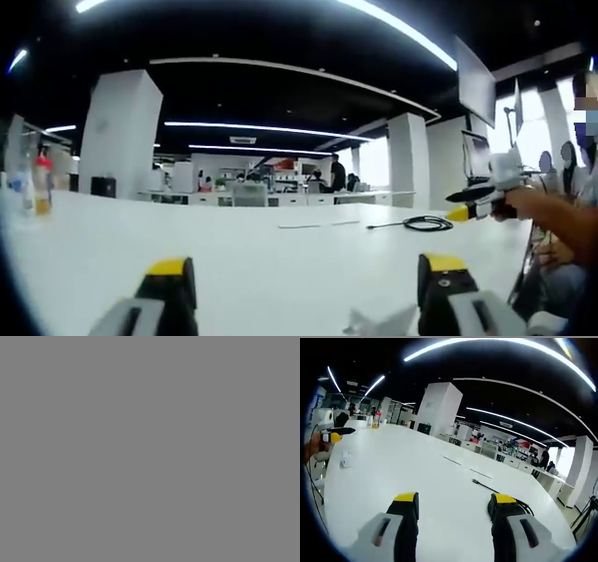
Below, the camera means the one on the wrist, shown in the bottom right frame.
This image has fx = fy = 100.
the coil at <527, 507> camera depth: 22 centimeters.
extra camera distance pixel <491, 456> compared to pixel <370, 464>: 177 centimeters.
pixel <427, 460> distance from viewpoint: 45 centimeters.
distance from camera to pixel <451, 528>: 14 centimeters.
pixel <395, 439> distance from viewpoint: 62 centimeters.
